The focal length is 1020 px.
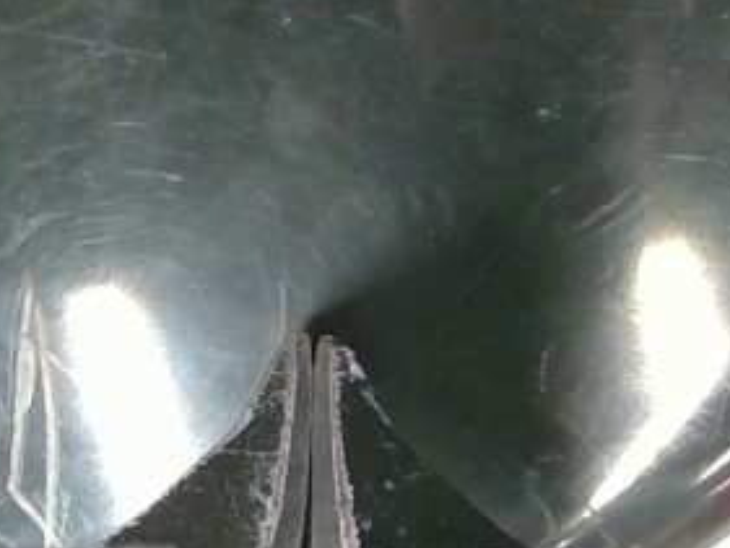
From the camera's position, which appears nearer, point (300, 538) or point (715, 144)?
point (300, 538)

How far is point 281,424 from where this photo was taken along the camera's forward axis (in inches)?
4.42

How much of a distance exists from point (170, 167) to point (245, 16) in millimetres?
25

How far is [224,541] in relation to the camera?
3.20 inches

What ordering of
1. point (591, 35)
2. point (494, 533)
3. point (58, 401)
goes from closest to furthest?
point (494, 533) → point (591, 35) → point (58, 401)

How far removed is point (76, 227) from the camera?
156 mm

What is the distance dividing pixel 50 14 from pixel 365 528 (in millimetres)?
102

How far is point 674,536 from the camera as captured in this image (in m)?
0.154

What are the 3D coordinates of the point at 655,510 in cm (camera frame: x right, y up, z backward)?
(4.3, -3.5, -15.2)

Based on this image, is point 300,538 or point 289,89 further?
point 289,89

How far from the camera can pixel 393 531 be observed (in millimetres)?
84

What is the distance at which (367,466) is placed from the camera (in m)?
0.100

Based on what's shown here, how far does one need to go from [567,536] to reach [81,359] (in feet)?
0.260

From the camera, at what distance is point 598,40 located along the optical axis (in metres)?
0.140

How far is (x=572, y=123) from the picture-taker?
143mm

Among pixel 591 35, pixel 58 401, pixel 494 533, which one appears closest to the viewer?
pixel 494 533

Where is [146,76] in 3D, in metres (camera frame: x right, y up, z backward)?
(-0.033, 0.030, -0.151)

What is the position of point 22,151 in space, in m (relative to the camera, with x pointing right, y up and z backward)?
(-0.053, 0.019, -0.156)

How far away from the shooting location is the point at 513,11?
141mm

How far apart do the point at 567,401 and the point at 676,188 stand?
34 millimetres

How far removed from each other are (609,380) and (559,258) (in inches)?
0.75
